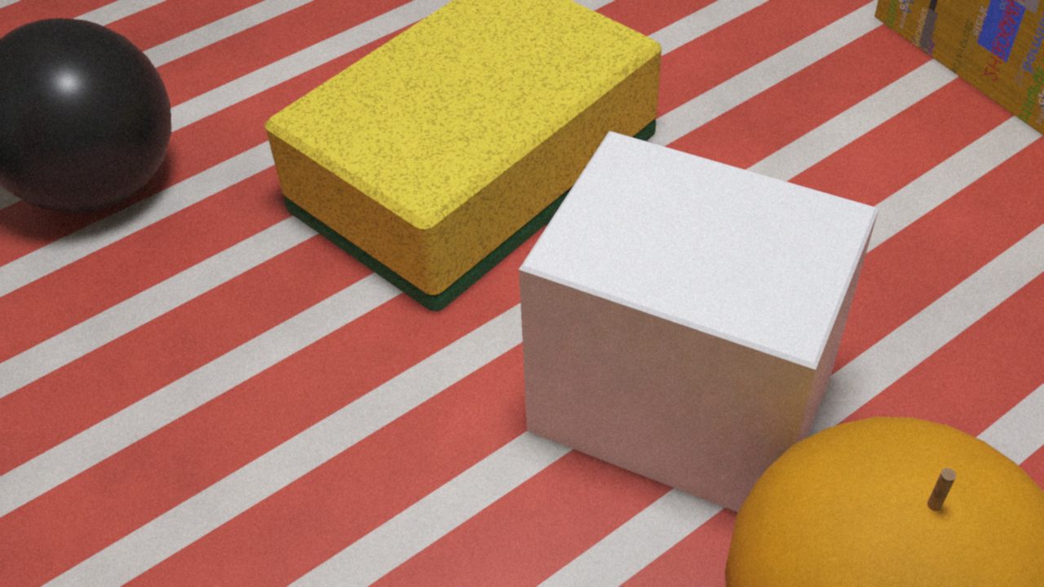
Query: How far back from the lens is the sponge at <462, 136>, in millimetres? Format: JSON
Result: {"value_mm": 310}
Query: How far from the camera would you say the ball at <78, 116> is, in millimetres? Format: JSON
Result: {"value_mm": 307}
Query: 100 mm — is the block at <687, 315> closer than that to the camera? Format: JSON
Result: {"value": false}
Query: How far does the block at <687, 315> sit from the sponge at <462, 136>, in millimetres? Format: JSON
Result: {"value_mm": 106}
